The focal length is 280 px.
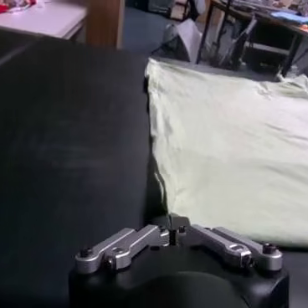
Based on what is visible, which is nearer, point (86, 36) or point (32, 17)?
point (32, 17)

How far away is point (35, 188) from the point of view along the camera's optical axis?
0.822 ft

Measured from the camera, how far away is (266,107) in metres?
0.511

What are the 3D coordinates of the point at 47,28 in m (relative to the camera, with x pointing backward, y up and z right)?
(-0.707, 0.321, -0.274)

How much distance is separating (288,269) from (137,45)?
12.523 feet

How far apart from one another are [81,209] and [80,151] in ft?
0.281

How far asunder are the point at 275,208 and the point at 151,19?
221.22 inches

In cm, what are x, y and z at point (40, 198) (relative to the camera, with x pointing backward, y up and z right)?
(-24.2, -3.9, -9.9)

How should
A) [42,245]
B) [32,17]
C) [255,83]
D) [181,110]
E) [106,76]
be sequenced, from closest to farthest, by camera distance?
[42,245], [181,110], [106,76], [255,83], [32,17]

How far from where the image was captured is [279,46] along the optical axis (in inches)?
147.34

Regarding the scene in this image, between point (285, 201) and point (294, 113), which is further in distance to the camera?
point (294, 113)

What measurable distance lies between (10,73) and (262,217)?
423 mm

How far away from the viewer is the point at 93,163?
29.6 cm

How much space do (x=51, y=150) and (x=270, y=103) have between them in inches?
16.46

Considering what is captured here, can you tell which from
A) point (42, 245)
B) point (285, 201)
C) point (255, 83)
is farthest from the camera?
point (255, 83)

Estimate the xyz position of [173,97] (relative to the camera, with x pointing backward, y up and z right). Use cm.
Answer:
(-47.1, 9.6, 3.4)

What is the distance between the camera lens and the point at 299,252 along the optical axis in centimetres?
24.7

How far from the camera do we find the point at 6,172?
0.851ft

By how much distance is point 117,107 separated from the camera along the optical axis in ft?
1.341

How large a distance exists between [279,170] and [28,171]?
0.287 m

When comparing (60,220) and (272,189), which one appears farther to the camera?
(272,189)

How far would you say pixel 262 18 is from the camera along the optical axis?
6.532ft

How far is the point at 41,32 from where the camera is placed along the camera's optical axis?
2.195ft
